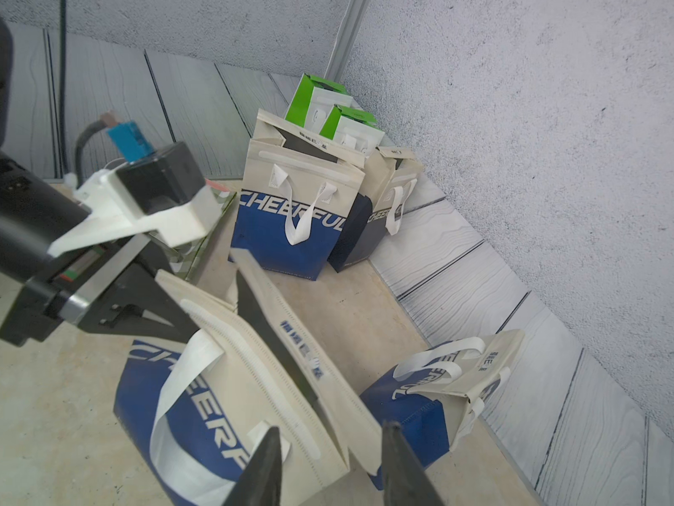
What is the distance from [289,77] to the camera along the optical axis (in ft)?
2.328

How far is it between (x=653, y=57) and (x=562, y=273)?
0.294 meters

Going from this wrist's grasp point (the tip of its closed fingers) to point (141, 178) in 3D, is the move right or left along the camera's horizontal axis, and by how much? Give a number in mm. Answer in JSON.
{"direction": "left", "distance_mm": 105}

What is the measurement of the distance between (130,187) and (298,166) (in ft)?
1.028

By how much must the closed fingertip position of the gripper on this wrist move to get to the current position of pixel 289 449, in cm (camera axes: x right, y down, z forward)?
(-3.3, 7.1, 9.7)

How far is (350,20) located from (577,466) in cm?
95.6

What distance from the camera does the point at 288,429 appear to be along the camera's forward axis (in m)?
0.190

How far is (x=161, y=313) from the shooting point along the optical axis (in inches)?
8.35

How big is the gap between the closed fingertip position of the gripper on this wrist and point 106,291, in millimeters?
181

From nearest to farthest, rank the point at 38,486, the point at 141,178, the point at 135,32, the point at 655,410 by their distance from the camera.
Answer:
1. the point at 141,178
2. the point at 38,486
3. the point at 655,410
4. the point at 135,32

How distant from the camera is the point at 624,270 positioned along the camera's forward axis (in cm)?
44.0

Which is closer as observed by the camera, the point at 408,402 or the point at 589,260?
the point at 408,402

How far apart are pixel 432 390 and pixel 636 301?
0.369 meters

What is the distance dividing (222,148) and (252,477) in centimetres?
75.6

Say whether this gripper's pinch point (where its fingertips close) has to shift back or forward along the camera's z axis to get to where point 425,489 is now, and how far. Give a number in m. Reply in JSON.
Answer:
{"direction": "back", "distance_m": 0.029}

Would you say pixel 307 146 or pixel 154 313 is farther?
pixel 307 146

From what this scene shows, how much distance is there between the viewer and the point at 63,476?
0.997 feet

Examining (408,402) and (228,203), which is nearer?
(408,402)

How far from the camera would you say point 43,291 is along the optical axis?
163mm

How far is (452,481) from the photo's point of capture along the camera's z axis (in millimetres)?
481

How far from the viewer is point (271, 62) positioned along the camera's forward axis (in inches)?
26.23

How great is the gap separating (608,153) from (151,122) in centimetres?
81.4

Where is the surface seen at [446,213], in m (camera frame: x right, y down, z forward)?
(0.234, -0.075, 0.611)

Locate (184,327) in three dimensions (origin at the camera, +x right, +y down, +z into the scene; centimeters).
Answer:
(-12.3, 5.7, 22.4)

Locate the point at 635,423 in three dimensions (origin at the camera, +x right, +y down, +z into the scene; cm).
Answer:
(47.1, 25.1, 43.6)

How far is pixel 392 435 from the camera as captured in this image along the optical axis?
8.2 centimetres

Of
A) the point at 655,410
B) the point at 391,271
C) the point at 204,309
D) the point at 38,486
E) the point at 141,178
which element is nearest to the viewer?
the point at 141,178
